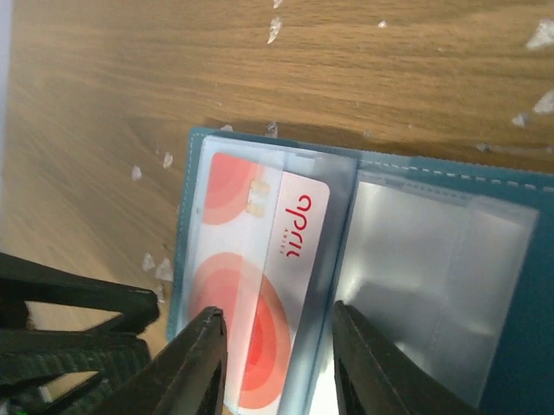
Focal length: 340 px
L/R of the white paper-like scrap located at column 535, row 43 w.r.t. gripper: Right.
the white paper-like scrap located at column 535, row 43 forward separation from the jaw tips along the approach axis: 12 mm.
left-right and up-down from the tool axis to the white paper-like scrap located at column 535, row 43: 57 mm right and 72 mm up.
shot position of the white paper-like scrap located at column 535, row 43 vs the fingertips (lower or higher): Higher.
